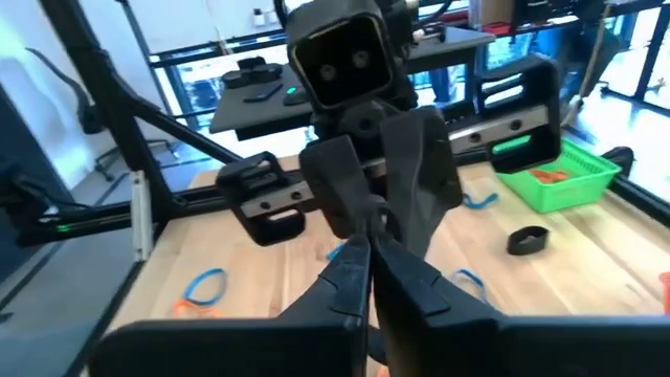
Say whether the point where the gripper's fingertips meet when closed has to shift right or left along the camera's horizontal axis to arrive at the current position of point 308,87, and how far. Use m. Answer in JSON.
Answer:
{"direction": "left", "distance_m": 0.028}

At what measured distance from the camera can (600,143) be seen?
218.2cm

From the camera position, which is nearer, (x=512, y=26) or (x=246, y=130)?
(x=246, y=130)

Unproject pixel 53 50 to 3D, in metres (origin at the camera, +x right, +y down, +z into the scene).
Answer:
(-2.273, -1.084, 2.658)

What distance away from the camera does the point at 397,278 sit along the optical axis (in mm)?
73

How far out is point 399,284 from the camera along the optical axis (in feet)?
0.234

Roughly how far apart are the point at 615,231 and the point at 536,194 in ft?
0.331

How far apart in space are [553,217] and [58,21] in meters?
0.749

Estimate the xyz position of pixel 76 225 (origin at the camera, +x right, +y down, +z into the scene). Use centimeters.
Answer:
(-50.3, 7.1, 63.9)

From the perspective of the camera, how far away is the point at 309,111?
85.6 cm

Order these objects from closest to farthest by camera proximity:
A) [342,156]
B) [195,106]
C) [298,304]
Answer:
[298,304]
[342,156]
[195,106]

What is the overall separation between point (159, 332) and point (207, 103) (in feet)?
12.058

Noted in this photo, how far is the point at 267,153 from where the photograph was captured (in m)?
0.192

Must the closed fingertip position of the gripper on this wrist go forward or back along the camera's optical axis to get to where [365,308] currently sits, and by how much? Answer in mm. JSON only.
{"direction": "back", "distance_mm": 47}

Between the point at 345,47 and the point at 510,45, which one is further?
the point at 510,45

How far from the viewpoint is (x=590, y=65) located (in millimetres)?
2222

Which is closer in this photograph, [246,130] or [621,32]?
[246,130]

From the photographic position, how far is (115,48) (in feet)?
9.771

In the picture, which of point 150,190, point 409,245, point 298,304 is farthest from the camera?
point 150,190

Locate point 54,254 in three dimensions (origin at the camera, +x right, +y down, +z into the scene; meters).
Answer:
(-1.732, 0.403, 2.031)

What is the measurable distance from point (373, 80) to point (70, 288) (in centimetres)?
218.3

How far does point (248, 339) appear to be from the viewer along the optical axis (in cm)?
3.4

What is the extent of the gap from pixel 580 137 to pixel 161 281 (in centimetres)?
266.0

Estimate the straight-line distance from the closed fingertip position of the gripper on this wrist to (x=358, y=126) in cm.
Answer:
9.0

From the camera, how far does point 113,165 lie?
3105 millimetres

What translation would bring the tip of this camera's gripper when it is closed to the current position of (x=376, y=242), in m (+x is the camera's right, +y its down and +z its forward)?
(-0.001, -0.003, -0.014)

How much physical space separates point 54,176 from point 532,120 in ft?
10.659
